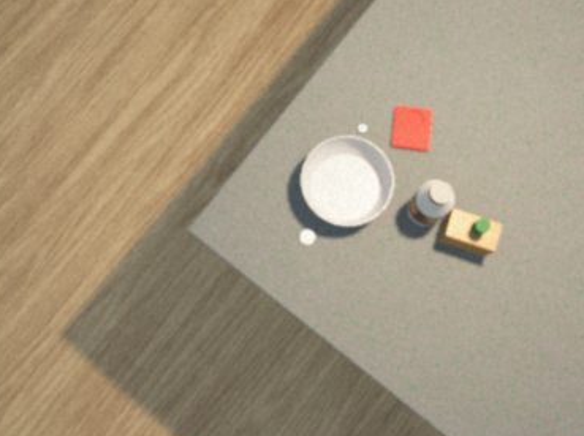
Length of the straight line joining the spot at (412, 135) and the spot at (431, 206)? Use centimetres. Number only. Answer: 16.2
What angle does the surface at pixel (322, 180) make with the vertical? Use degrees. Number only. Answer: 89
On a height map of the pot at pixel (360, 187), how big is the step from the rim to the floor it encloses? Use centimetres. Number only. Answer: 5.2
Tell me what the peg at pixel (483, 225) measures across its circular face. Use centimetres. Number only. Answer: 2.1
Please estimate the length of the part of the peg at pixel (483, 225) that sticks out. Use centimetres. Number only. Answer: 3.5
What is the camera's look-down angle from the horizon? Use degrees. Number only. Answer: 80
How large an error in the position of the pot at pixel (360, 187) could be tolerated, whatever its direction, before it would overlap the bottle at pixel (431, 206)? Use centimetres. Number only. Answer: 3.2
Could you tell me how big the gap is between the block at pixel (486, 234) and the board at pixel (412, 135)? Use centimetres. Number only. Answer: 10.2
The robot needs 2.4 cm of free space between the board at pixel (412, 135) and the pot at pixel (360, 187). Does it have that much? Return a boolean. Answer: True
